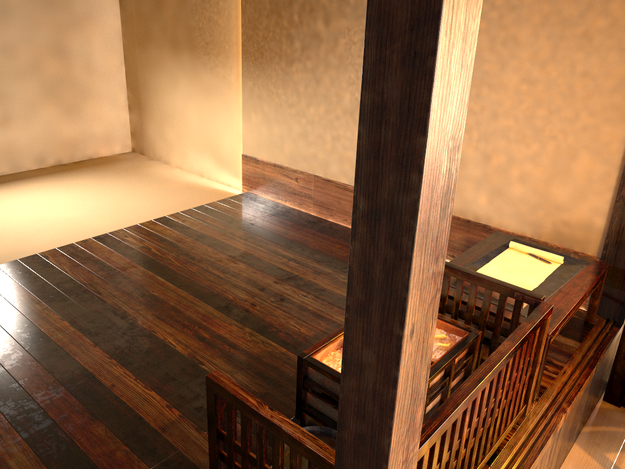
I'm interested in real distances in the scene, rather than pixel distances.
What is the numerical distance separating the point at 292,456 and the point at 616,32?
2.41m

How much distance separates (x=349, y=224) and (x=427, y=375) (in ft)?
9.98

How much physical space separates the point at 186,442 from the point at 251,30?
3.10 m

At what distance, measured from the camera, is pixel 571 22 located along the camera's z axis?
2.67 metres

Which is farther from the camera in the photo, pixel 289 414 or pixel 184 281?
pixel 184 281

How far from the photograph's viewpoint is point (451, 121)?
0.73 meters

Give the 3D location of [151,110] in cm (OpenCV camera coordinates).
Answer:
(-158, -107, 532)

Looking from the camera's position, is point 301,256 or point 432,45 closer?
point 432,45

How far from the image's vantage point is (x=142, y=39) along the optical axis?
5.12 meters

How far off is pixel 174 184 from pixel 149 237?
128cm

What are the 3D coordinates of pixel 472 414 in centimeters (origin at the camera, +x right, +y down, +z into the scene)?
(49, 59, 164)

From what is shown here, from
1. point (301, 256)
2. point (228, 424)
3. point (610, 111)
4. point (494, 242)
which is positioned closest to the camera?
point (228, 424)

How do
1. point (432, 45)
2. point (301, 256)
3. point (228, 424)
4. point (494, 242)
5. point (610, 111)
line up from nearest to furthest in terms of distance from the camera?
point (432, 45) → point (228, 424) → point (610, 111) → point (494, 242) → point (301, 256)

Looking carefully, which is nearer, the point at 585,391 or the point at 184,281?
the point at 585,391

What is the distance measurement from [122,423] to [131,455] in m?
0.17

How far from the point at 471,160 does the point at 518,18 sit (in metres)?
0.81

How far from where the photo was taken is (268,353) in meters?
2.49

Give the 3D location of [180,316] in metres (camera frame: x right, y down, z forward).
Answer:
(-0.67, 0.50, 2.75)

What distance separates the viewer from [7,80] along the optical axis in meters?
4.64

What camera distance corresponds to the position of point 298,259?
342 cm

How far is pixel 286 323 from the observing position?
2.73 metres

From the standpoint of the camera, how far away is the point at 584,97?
8.91 ft

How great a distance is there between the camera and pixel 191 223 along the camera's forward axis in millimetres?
3911
